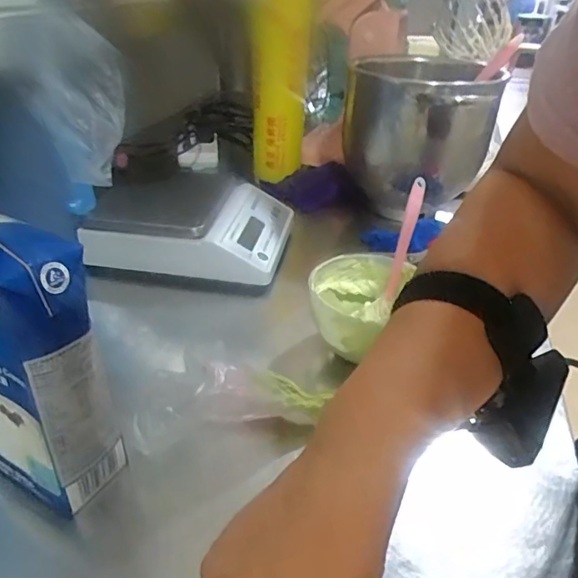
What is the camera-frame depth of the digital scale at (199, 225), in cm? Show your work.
Edges: (83, 221), (283, 254)
True span across the line of sight ≈ 27.1 cm
Span in pixels = √((283 - 83)² + (254 - 221)²) = 203 px
Focal length ≈ 510 px
Depth = focal length · true span / span in pixels = 510 · 27.1 / 203 = 68.1 cm
